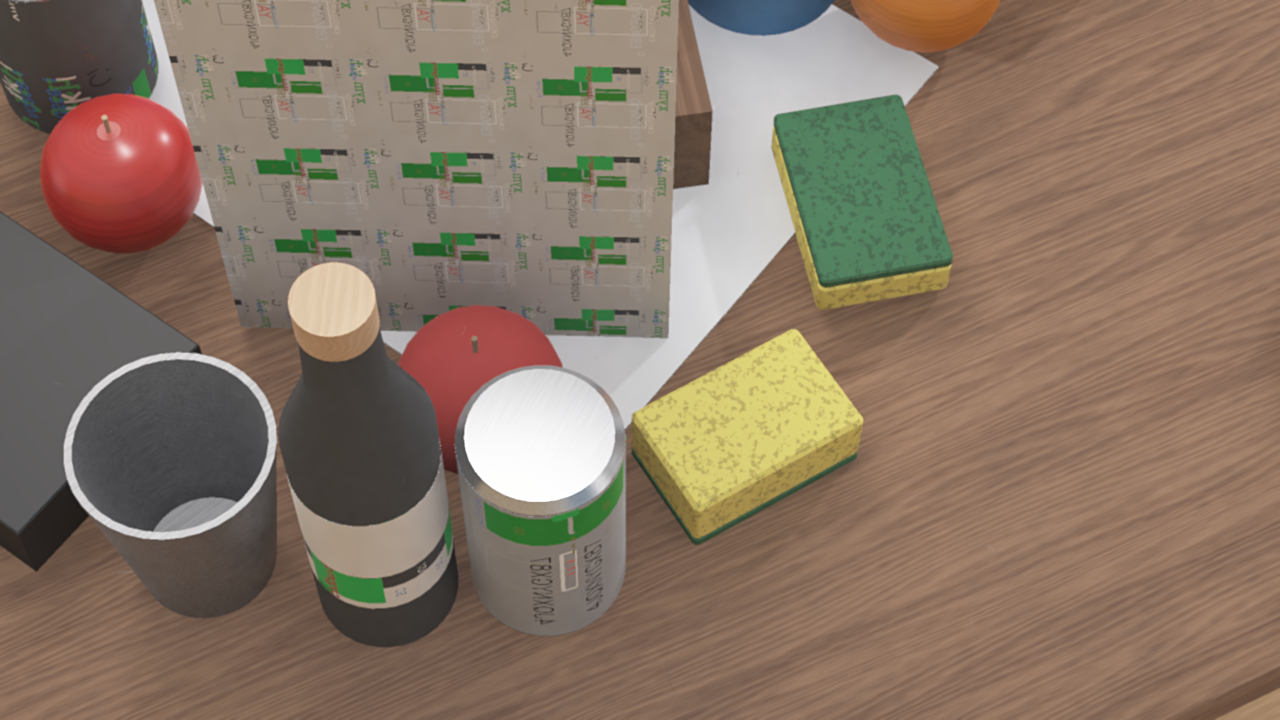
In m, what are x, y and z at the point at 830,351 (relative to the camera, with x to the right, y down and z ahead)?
(0.086, -0.004, 1.090)

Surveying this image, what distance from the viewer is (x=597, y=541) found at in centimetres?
95.5

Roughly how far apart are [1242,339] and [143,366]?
490 mm

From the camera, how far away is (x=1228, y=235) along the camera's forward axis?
3.684ft

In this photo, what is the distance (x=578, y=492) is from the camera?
36.11 inches

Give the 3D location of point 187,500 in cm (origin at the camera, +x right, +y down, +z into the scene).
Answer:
(-19.6, 6.1, 104.5)

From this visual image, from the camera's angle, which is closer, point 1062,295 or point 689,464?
point 689,464

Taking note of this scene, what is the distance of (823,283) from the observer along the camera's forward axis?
3.537 ft

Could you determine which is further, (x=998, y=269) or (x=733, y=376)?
(x=998, y=269)

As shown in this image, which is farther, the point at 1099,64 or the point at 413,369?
the point at 1099,64

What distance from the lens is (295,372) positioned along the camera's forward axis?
1.083 meters

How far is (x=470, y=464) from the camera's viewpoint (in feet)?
3.028

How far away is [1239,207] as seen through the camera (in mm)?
1131

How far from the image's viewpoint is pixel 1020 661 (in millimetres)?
1015

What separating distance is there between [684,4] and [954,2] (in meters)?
0.126

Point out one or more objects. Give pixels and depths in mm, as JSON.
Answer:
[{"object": "bottle", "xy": [365, 468], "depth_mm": 888}, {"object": "can", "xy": [543, 498], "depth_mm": 915}]

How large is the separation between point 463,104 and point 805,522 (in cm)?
24.5

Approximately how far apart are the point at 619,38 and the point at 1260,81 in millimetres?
407
